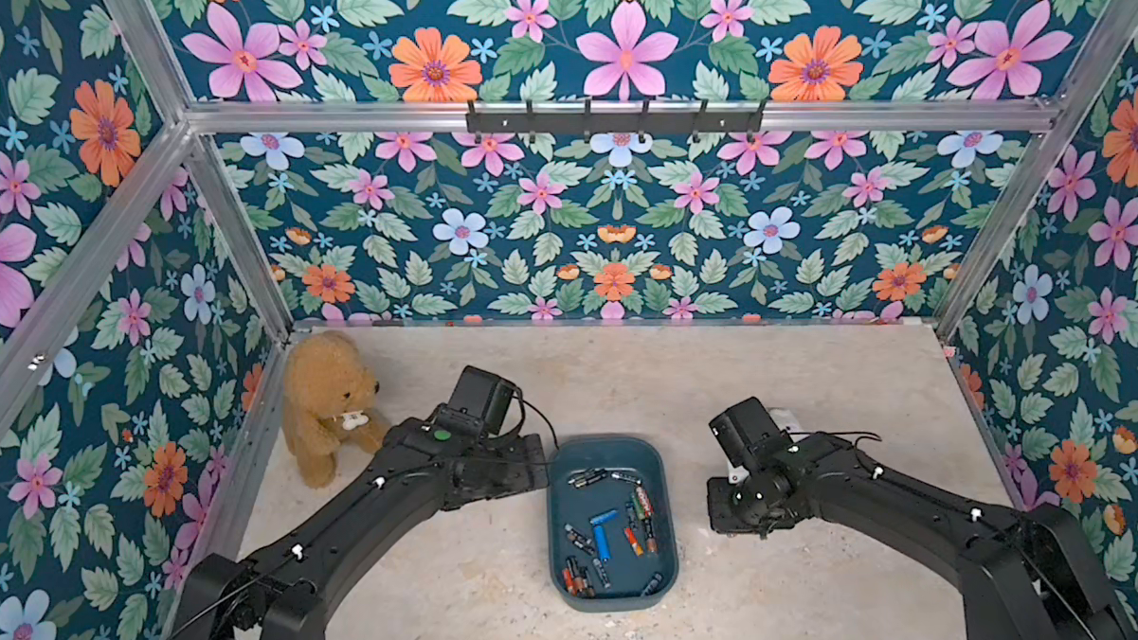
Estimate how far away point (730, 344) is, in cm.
120.8
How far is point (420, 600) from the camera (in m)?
0.918
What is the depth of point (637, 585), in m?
0.917
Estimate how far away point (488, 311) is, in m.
1.247
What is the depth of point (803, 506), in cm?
67.1
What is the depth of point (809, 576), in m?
0.936
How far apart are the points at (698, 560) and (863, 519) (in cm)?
37.8
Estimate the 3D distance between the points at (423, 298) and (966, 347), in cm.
96.0
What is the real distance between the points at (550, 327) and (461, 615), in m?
0.543
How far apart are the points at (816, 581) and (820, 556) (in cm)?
4.0
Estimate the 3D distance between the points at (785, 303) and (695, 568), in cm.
54.1
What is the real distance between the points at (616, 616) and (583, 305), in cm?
56.0
